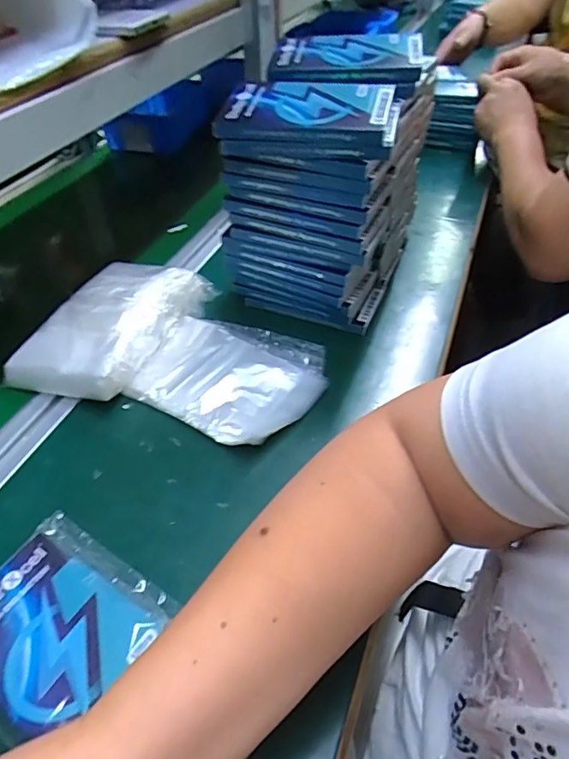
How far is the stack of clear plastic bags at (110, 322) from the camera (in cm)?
49.4
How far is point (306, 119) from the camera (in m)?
0.391
